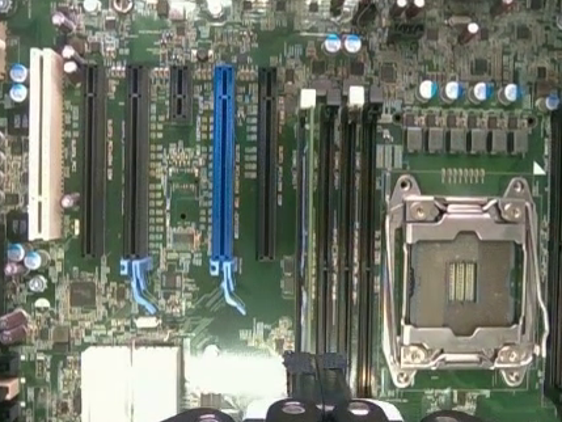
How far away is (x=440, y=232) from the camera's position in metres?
0.242

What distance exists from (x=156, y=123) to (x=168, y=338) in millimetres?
103

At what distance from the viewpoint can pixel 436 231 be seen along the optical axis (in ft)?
0.795

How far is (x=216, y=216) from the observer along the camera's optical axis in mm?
243

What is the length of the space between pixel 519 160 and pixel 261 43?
13.9 centimetres

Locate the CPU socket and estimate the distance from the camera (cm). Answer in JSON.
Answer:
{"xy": [461, 281], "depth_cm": 24.9}

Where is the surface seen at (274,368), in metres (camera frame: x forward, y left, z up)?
(0.251, 0.003, -0.077)

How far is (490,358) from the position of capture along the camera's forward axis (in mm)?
249

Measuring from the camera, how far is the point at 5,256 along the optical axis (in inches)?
9.61

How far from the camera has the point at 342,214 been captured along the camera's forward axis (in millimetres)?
248

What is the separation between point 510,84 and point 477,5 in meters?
0.043

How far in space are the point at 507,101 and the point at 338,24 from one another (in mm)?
90

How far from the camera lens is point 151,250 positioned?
0.817ft

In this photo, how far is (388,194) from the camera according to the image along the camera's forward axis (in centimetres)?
24.8

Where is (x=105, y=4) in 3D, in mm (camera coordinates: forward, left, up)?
(246, 84, 98)

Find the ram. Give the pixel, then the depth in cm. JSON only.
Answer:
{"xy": [304, 228], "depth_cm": 24.8}
